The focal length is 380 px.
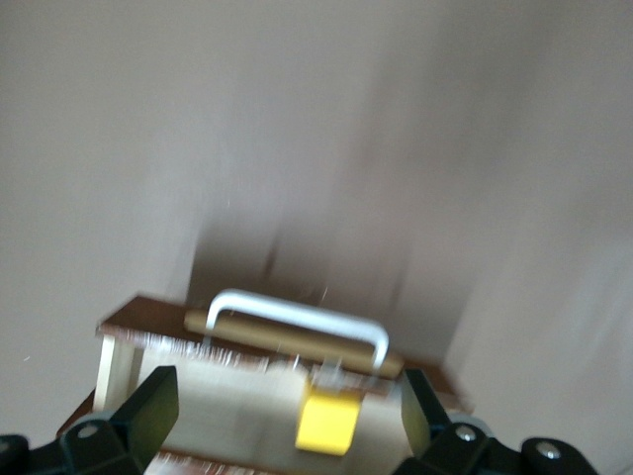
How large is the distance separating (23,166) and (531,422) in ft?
2.51

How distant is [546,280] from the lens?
1.639 feet

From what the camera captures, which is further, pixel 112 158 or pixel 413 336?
pixel 413 336

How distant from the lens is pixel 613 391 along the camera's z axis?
54.1 centimetres

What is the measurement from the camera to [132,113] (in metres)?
0.45

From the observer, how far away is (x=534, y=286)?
50.2cm

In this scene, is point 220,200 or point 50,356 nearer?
point 220,200

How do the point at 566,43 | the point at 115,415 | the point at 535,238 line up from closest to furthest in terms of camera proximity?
the point at 115,415 < the point at 566,43 < the point at 535,238

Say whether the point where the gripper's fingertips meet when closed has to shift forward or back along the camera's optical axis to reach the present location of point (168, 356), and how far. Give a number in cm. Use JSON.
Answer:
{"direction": "forward", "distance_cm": 26.2}

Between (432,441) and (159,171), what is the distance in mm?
444

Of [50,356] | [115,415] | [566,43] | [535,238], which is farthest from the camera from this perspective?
[50,356]

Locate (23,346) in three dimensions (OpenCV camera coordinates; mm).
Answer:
(-409, 149, 524)

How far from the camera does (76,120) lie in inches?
17.73

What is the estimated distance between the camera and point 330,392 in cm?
38.9

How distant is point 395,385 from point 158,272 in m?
0.32

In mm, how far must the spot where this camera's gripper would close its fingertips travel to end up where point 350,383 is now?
234

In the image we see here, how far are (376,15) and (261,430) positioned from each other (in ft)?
1.62

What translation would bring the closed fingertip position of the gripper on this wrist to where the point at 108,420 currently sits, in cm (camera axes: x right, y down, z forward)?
(-5.2, -0.6, -5.1)

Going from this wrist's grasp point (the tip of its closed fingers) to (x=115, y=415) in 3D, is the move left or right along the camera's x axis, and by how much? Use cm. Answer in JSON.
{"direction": "left", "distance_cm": 5.0}

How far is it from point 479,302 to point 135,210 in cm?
45.9

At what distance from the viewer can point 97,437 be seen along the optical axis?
0.340ft

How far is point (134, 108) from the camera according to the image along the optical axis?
1.467 feet

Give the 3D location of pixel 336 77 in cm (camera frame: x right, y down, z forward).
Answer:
(2.0, -18.5, 43.8)

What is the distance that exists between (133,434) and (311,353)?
0.890 ft

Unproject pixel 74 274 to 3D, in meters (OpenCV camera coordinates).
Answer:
(-0.321, 0.047, 0.498)

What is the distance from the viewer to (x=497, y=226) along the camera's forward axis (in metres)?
0.48

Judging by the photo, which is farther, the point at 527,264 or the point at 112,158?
the point at 527,264
